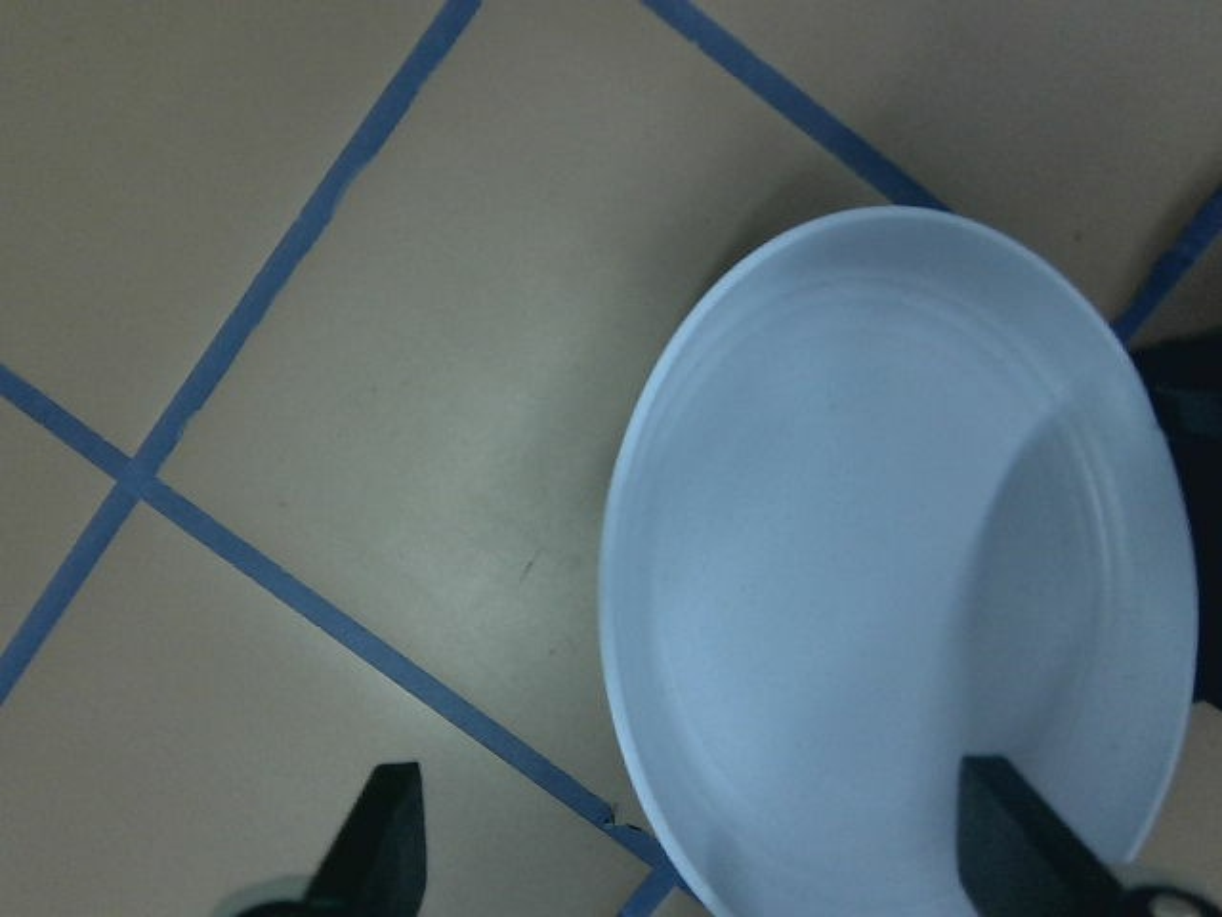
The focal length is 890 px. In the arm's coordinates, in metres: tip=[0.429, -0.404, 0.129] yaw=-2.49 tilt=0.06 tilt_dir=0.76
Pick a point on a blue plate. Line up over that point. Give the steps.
Blue plate: at (898, 574)
Spot straight below the gripper: (682, 594)
Error right in the image ≈ 0.072 m
Error up in the image ≈ 0.003 m
Image right, in the arm's axes = (cos(yaw), sin(yaw)) = (cos(-2.49), sin(-2.49)) = (-0.795, -0.606)
Image up, in the arm's axes = (-sin(yaw), cos(yaw)) = (0.606, -0.795)
Move = error right × image right + error up × image up = 0.072 × (-0.795, -0.606) + 0.003 × (0.606, -0.795) = (-0.055, -0.046) m
Target = tip + move = (0.429, -0.404) + (-0.055, -0.046) = (0.374, -0.450) m
Length of the move = √((-0.055)² + (-0.046)²) = 0.072 m
Lined up before moving (within 0.02 m)? 0.072 ≥ 0.02, so no
